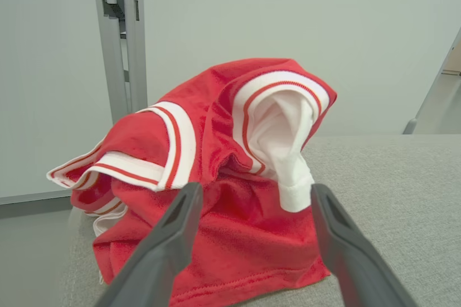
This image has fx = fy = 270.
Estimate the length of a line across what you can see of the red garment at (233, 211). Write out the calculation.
Real size ≈ 17.4 cm
Endpoints: (168, 93), (277, 289)
Apparent size = sqrt((277 - 168)^2 + (289 - 93)^2) = 224 px
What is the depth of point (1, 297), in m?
0.504
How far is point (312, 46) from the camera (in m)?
0.693
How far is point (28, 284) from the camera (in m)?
0.532
